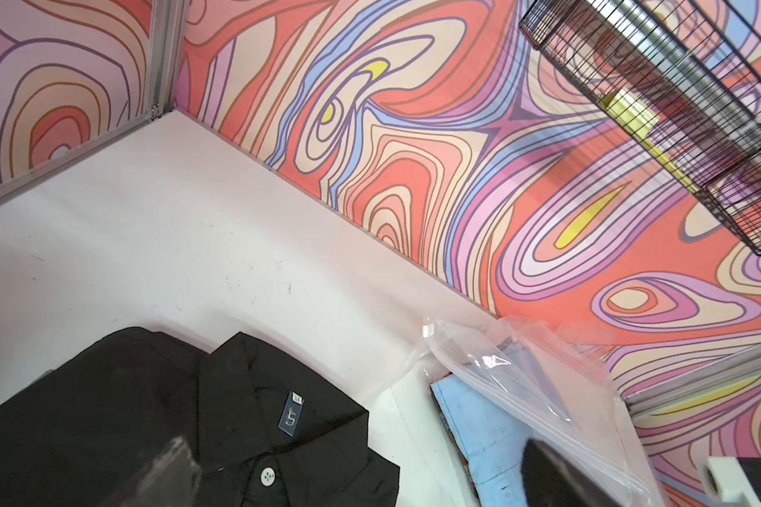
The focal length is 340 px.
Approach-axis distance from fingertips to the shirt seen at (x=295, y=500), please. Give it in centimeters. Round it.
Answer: Around 10 centimeters.
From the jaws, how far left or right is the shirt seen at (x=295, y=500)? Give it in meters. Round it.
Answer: 0.05 meters to the left.
